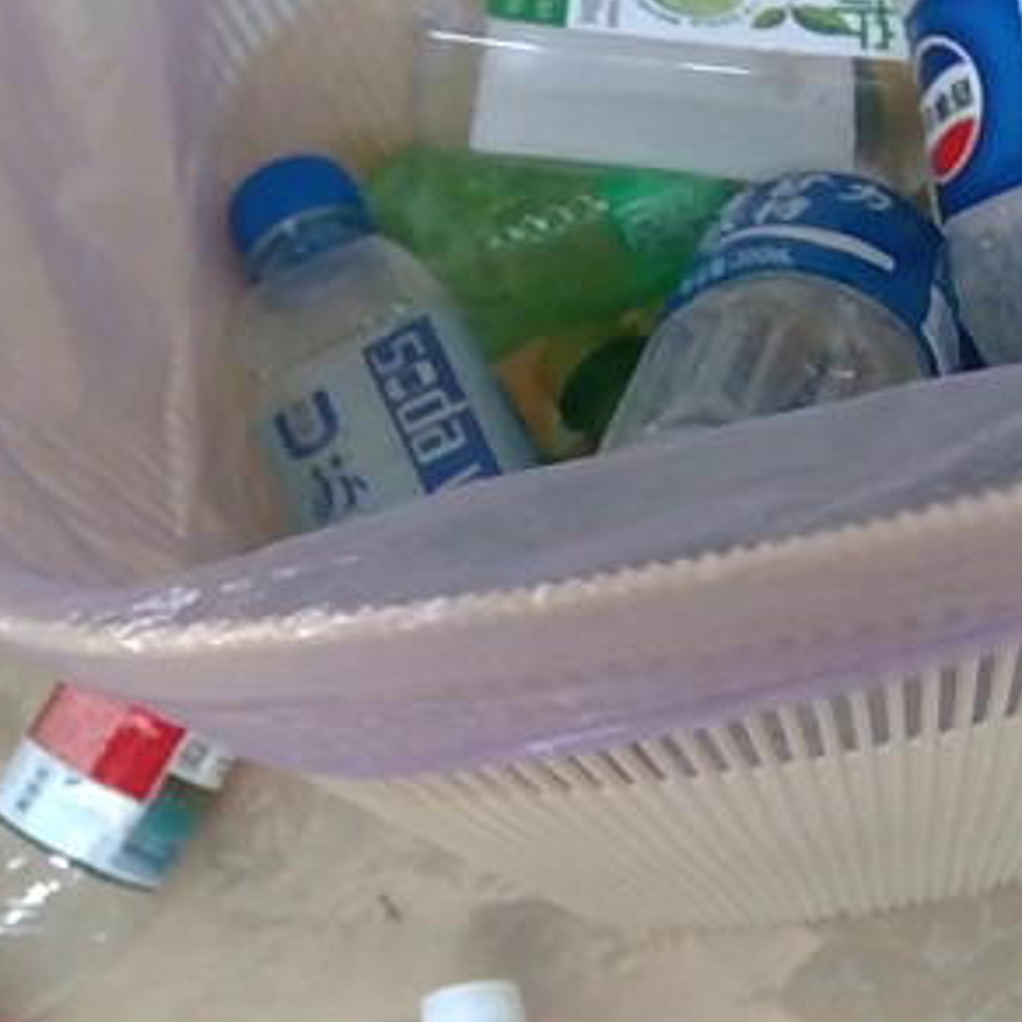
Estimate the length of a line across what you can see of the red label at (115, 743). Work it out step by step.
Real span ~ 4.4 cm
Edge pixels: (47, 709), (166, 769)
Span in the image = sqrt((166 - 47)**2 + (769 - 709)**2) = 133 px
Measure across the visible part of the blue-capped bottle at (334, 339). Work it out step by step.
Real span ~ 4.6 cm
Edge pixels: (249, 372), (446, 298)
Span in the image = sqrt((446 - 249)**2 + (372 - 298)**2) = 210 px
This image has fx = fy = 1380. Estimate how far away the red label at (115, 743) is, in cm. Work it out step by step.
Distance = focal length * real span / span in the image = 1380 * 4.4 / 133 = 45.7 cm
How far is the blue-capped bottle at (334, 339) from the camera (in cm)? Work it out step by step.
Distance = focal length * real span / span in the image = 1380 * 4.6 / 210 = 30.2 cm
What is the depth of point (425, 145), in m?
0.345
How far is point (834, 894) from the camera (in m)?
0.376
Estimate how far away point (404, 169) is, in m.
0.350
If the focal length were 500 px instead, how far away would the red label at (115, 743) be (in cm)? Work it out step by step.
Distance = focal length * real span / span in the image = 500 * 4.4 / 133 = 16.5 cm
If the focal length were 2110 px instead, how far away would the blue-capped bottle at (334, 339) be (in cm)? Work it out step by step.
Distance = focal length * real span / span in the image = 2110 * 4.6 / 210 = 46.2 cm
